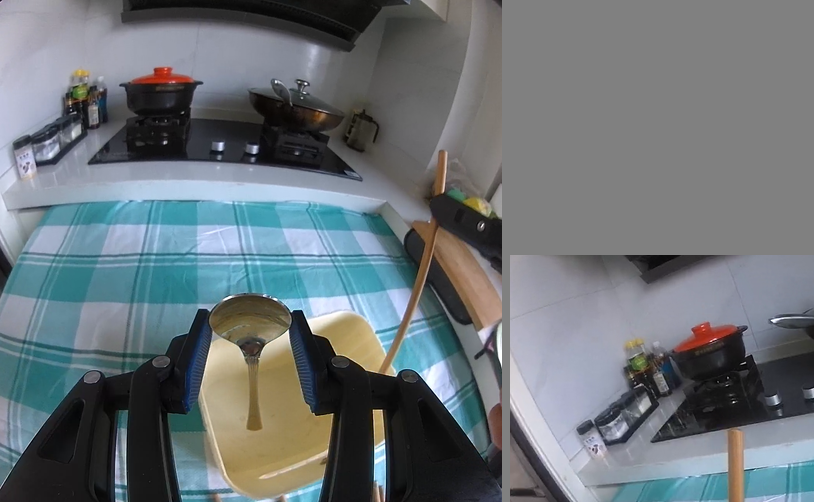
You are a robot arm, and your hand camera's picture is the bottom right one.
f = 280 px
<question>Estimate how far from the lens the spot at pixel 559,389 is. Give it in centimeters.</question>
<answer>83.9 cm</answer>
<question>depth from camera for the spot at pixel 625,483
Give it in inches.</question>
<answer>28.0 in</answer>
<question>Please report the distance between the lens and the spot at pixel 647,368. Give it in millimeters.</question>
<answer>1096 mm</answer>
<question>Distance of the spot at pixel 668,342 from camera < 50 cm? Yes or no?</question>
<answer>no</answer>
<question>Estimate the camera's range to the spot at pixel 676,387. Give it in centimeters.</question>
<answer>113.4 cm</answer>
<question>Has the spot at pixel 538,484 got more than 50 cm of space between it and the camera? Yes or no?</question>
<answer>yes</answer>
